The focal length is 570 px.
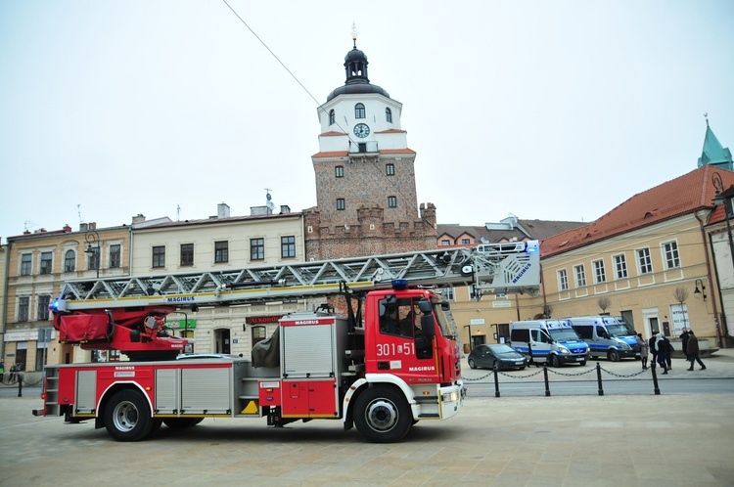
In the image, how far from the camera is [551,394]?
1780cm

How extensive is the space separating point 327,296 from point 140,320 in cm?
434

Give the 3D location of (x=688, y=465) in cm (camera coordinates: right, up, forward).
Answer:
(420, -291, 750)

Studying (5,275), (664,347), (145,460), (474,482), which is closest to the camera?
(474,482)

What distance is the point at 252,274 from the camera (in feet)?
42.2

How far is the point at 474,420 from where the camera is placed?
12.9m

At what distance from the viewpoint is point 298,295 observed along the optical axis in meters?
12.1

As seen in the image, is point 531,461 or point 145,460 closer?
point 531,461

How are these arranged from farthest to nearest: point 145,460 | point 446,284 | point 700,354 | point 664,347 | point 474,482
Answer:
point 700,354 → point 664,347 → point 446,284 → point 145,460 → point 474,482

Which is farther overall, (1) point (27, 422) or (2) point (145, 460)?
(1) point (27, 422)

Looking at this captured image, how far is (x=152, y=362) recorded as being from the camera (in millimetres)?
12000

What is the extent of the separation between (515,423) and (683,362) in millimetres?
20267

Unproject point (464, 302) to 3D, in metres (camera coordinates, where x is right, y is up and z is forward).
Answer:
(8.84, -5.37, 52.09)

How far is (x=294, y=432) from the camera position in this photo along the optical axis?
40.8 ft

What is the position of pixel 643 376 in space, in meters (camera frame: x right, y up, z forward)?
(10.99, -5.27, 22.81)

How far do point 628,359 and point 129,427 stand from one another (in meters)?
27.5

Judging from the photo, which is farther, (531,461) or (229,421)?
(229,421)

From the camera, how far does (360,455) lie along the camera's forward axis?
369 inches

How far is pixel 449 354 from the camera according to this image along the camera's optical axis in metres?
10.7

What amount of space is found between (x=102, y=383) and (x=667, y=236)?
117 feet

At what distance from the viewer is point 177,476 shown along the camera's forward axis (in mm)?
8352

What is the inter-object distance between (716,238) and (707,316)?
4724 mm

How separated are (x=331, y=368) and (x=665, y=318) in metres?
33.2
